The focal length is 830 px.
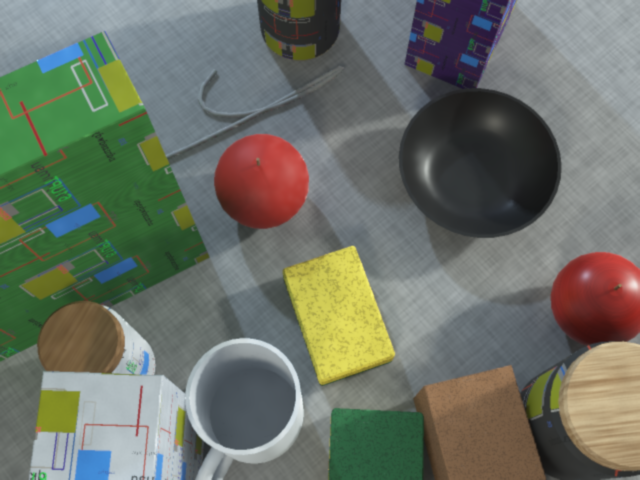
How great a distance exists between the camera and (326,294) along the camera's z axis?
2.184 ft

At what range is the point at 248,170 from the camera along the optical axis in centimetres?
65.0

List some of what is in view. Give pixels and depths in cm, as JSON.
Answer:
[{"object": "sponge", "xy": [338, 315], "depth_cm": 66.0}, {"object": "bowl", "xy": [480, 163], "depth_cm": 72.5}]

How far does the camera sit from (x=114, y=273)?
2.054ft

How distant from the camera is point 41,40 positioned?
2.515ft

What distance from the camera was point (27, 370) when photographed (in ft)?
2.21

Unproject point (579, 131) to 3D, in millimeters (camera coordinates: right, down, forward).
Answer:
(232, -97, 739)

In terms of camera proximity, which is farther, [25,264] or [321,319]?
[321,319]

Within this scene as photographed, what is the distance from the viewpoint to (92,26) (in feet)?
2.53

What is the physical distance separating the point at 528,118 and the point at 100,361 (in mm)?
407

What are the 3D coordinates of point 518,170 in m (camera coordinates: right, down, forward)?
(0.173, -0.061, 0.721)

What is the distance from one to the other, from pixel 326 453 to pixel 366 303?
0.12 m

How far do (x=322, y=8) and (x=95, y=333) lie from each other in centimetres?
32.4

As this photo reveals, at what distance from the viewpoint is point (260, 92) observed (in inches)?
29.54

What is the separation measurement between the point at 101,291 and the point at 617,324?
1.298 feet

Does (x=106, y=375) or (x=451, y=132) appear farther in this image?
(x=451, y=132)

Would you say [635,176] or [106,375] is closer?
[106,375]

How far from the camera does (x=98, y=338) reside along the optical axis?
1.844ft
